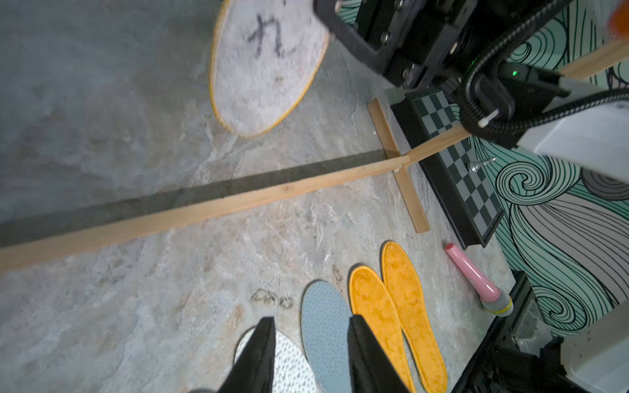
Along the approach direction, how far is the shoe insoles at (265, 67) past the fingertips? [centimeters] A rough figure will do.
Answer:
About 13 centimeters, forward only.
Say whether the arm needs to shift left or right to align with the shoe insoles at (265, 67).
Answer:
That's left.
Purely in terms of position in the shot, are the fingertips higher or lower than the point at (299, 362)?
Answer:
The fingertips are higher in the shot.
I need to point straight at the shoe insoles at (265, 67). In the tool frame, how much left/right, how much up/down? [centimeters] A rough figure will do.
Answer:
It's 3 centimeters to the left and 10 centimeters up in the gripper's frame.
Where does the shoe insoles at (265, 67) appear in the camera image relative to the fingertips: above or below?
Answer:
The shoe insoles at (265, 67) appears above the fingertips in the camera image.
